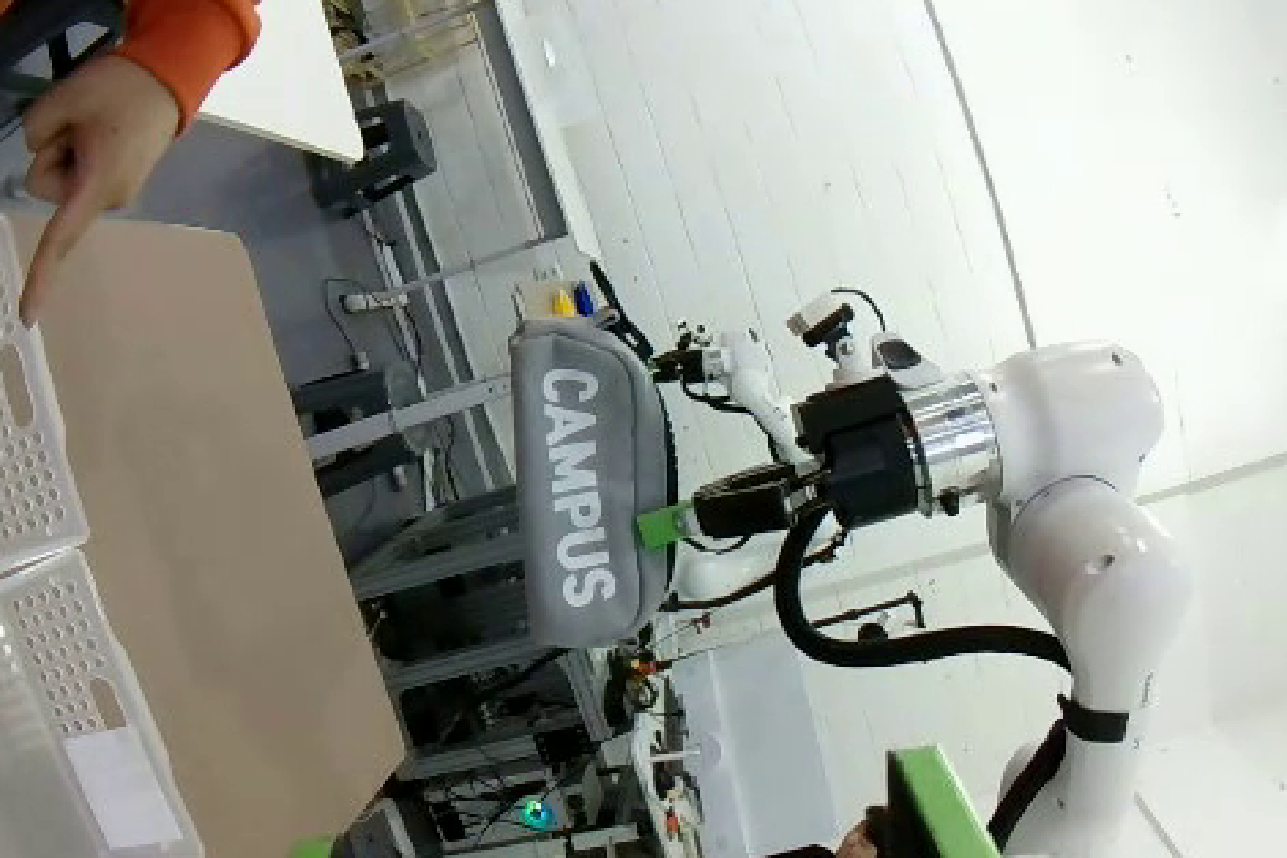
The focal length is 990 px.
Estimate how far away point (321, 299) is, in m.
3.31
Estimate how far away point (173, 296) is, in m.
0.83
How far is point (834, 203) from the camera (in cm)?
407.2
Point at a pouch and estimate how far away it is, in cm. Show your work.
Location: (586, 495)
Opposite edges: (585, 321), (603, 646)
Size in the image = √((603 − 585)² + (646 − 321)²) = 325 px
Real size ≈ 20.4 cm
Distance = focal length × real size / size in the image = 990 × 20.4 / 325 = 62.1 cm
